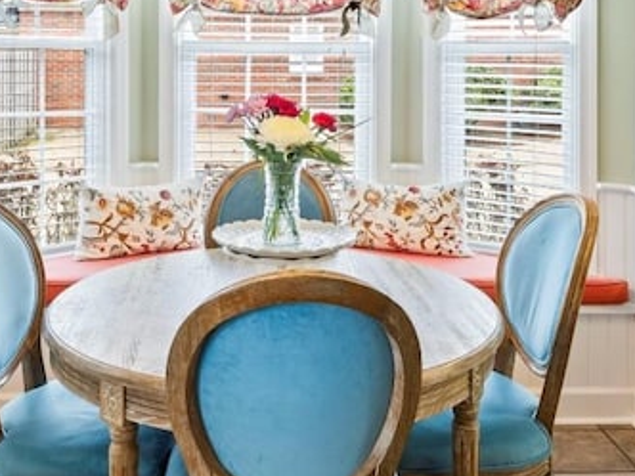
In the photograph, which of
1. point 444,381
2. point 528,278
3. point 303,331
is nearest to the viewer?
point 303,331

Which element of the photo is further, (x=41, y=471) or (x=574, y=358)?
(x=574, y=358)

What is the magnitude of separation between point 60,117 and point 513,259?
6.95 feet

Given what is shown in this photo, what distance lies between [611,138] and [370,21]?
3.54ft

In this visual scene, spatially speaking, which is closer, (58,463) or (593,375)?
(58,463)

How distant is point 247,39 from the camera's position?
4066 mm

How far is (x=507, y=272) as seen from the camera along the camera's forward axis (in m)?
2.61

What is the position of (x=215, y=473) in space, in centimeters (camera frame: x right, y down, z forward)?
(-17, 39, 161)

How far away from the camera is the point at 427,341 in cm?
194

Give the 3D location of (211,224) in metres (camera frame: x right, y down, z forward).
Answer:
(-0.35, -0.04, 3.13)

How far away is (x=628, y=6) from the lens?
12.0 ft

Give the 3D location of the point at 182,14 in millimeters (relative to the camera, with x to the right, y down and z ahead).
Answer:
(-559, -928, 3917)

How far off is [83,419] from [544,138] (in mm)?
2417

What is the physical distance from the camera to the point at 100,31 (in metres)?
3.90

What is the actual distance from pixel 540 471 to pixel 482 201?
1.93 meters

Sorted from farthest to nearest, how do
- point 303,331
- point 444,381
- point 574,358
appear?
point 574,358 → point 444,381 → point 303,331

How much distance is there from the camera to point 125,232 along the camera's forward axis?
3793 mm

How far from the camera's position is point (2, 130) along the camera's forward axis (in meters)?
3.75

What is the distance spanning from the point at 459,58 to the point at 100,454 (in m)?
2.54

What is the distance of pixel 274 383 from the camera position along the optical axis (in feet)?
5.09

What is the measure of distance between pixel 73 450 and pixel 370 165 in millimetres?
2298

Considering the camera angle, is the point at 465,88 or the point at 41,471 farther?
the point at 465,88

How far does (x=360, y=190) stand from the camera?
3.94 metres
